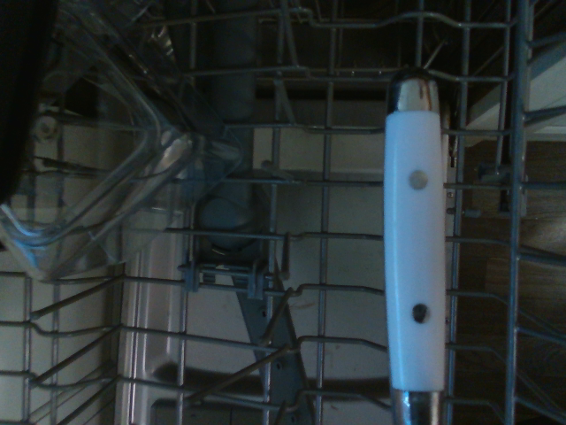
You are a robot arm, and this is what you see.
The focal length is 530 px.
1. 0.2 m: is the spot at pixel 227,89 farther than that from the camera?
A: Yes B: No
A
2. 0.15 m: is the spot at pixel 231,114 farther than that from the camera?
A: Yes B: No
A
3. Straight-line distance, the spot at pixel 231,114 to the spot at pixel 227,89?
0.014 m
